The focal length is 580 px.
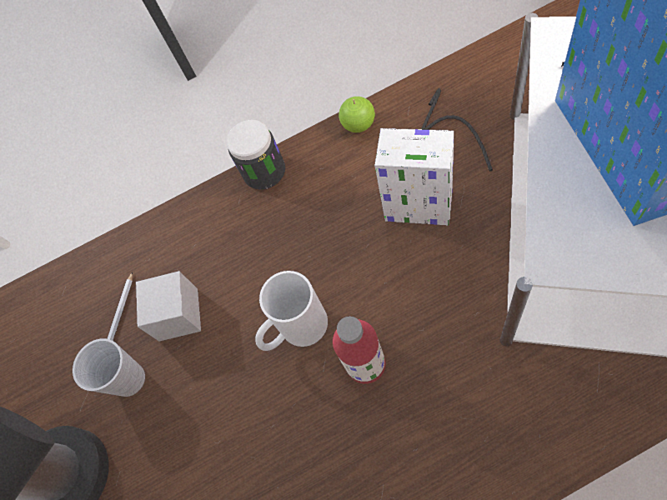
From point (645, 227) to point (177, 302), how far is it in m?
0.614

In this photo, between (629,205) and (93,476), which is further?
(93,476)

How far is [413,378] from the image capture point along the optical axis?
81.3cm

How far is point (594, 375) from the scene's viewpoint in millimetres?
775

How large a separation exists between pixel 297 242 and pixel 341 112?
235 mm

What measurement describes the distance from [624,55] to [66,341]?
2.839ft

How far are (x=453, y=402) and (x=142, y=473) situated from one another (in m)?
0.447

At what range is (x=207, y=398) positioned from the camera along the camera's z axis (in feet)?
2.792

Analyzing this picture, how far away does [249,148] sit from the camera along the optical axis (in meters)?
0.908

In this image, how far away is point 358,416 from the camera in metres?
0.804

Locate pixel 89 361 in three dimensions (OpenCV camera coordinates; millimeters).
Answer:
(-350, 160, 835)

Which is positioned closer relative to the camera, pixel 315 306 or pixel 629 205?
pixel 629 205

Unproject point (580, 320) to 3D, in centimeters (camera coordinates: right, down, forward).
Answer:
(34.1, 9.7, 80.3)

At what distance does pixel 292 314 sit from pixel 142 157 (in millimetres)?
1276

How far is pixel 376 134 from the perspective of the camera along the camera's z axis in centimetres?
100.5

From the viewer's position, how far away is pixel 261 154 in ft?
2.999

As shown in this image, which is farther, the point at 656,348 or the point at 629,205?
the point at 656,348

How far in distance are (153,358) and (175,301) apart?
11.3cm

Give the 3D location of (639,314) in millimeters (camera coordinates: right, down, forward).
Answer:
(417, 88, 793)

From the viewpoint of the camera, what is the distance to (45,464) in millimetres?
735

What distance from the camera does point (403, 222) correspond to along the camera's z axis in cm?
92.0
